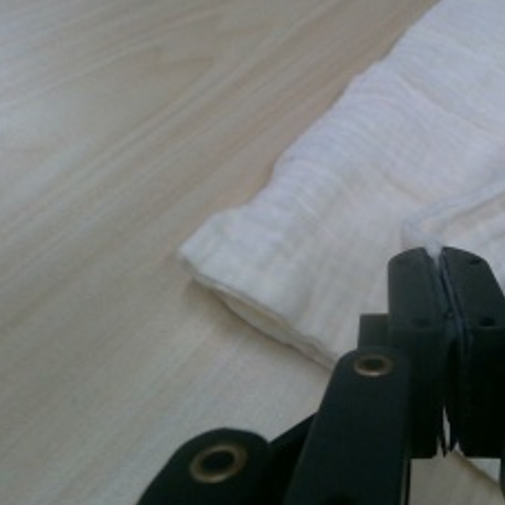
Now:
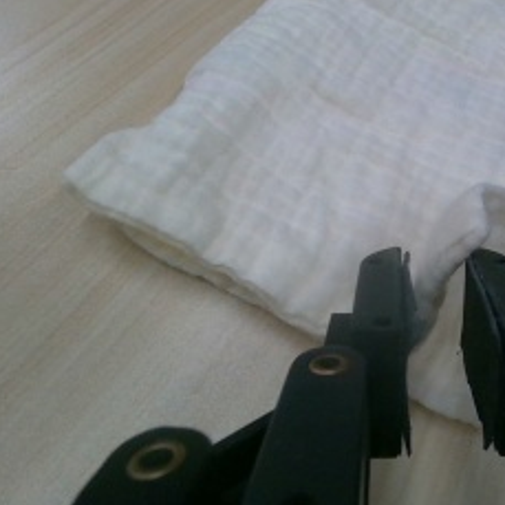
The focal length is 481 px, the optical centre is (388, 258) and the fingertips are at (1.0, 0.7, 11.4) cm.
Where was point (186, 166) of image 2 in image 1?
[282, 245]
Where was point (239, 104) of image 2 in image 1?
[325, 190]
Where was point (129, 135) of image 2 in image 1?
[232, 215]
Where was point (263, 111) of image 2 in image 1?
[344, 197]
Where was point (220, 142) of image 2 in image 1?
[310, 224]
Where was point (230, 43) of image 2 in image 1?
[316, 134]
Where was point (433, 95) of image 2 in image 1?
[487, 183]
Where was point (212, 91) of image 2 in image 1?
[303, 178]
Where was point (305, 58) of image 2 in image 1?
[379, 149]
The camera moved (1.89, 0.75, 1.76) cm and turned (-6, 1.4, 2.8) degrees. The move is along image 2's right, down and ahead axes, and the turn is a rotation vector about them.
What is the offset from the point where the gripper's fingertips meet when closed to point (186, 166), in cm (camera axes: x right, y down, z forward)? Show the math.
In image 1: (282, 245)
Lens distortion: small
With the camera's turn undone = (282, 245) rotated by (6, -1.4, -2.8) degrees = (267, 200)
Shift in x = 267 - 186 = 81 px
Pixels from centre = 267 - 388 = -121 px
Depth = (focal length · move right - pixels from centre · move ahead) / shift = (481 · 1.89 - (-121) · 1.76) / 81 = (909.09 - (-212.96)) / 81 = 1122.05 / 81 = 13.9 cm
Right of the camera = (x - centre x) · depth / focal length = (186 - 388) · 13.9 / 481 = -5.8 cm
Down from the camera = (y - centre y) · depth / focal length = (166 - 258) · 13.9 / 481 = -2.7 cm
Offset = (right, down, depth) - fingertips = (-5.8, -2.7, 13.9) - (1.0, 0.7, 11.4) = (-6.8, -3.4, 2.5) cm
Between the fingers? no
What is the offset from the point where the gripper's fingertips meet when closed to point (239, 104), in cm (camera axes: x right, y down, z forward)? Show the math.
In image 1: (325, 190)
Lens distortion: small
With the camera's turn undone = (325, 190) rotated by (6, -1.4, -2.8) degrees = (307, 141)
Shift in x = 307 - 239 = 68 px
Pixels from centre = 307 - 388 = -81 px
Depth = (focal length · move right - pixels from centre · move ahead) / shift = (481 · 1.89 - (-81) · 1.76) / 68 = (909.09 - (-142.56)) / 68 = 1051.65 / 68 = 15.5 cm
Right of the camera = (x - centre x) · depth / focal length = (239 - 388) · 15.5 / 481 = -4.8 cm
Down from the camera = (y - centre y) · depth / focal length = (104 - 258) · 15.5 / 481 = -5.0 cm
Offset = (right, down, depth) - fingertips = (-4.8, -5.0, 15.5) - (1.0, 0.7, 11.4) = (-5.8, -5.7, 4.1) cm
Between the fingers? no
